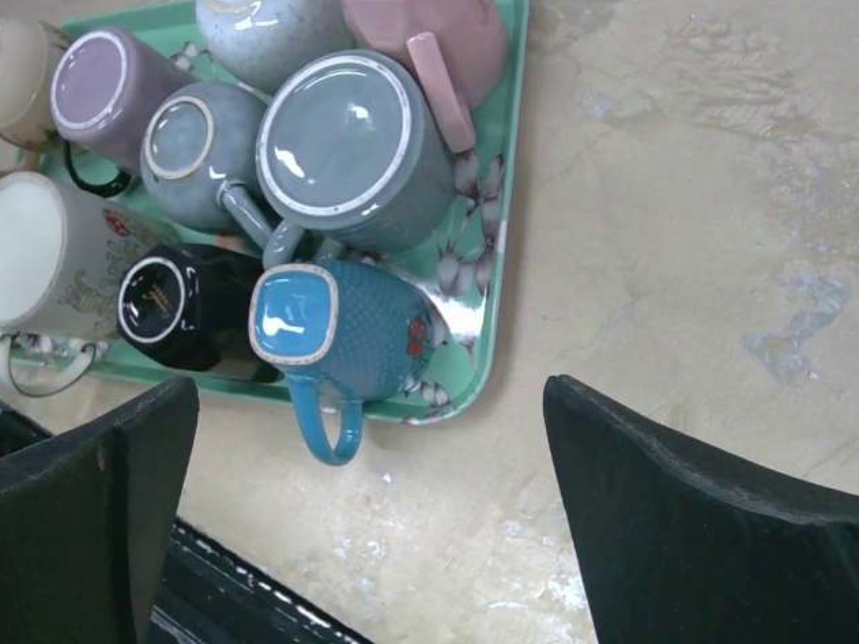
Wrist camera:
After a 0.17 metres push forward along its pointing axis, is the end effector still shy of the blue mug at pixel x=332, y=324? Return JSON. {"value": false}
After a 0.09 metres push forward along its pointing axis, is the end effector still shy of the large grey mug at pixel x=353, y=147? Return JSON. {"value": true}
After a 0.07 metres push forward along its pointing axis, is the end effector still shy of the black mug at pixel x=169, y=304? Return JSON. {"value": true}
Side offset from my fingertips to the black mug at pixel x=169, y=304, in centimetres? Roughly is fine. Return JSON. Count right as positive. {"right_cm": -11}
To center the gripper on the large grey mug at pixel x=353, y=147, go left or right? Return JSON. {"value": "left"}
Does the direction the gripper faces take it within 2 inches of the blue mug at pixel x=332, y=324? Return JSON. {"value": false}
